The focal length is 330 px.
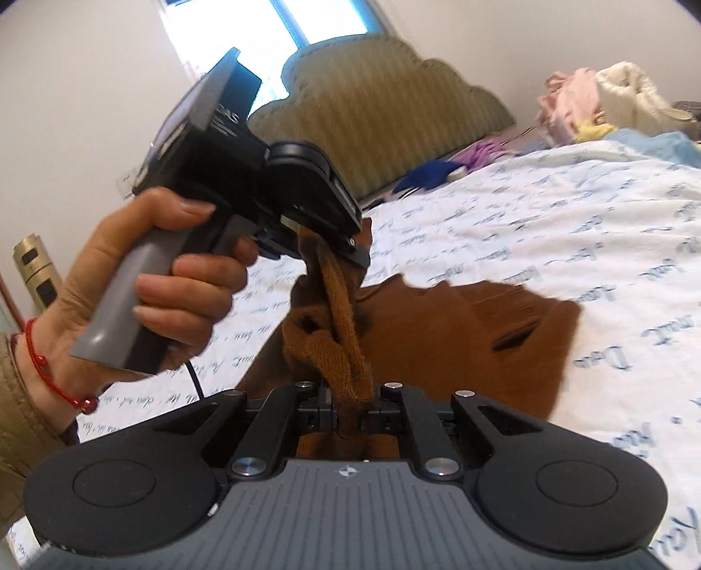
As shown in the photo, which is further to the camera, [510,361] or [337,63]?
[337,63]

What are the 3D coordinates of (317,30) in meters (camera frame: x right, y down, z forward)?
(-0.164, -1.317, 1.317)

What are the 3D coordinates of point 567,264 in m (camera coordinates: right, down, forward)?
(0.206, -0.021, 0.263)

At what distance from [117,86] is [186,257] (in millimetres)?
1425

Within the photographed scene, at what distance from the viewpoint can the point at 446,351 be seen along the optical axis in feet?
0.760

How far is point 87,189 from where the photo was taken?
0.925 metres

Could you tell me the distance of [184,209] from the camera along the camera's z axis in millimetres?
132

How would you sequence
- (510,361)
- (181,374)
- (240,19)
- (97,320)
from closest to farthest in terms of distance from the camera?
(97,320) < (510,361) < (181,374) < (240,19)

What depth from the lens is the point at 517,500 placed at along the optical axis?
0.140 feet

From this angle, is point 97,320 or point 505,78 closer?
point 97,320

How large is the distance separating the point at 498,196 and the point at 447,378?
42.3 cm

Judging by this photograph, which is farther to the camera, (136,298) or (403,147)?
(403,147)

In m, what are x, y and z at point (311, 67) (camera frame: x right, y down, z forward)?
(-0.169, -0.974, 1.234)

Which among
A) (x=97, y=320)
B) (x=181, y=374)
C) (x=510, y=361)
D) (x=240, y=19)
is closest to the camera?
(x=97, y=320)

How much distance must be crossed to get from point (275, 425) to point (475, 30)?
252.5 cm

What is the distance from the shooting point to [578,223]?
306 mm

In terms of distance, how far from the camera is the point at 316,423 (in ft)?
0.300

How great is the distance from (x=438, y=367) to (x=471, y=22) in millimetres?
2429

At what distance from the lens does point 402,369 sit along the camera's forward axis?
0.791ft

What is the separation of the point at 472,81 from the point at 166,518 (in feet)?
7.551

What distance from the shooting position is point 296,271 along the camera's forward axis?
616 mm

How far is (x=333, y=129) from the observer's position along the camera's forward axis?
1308 mm
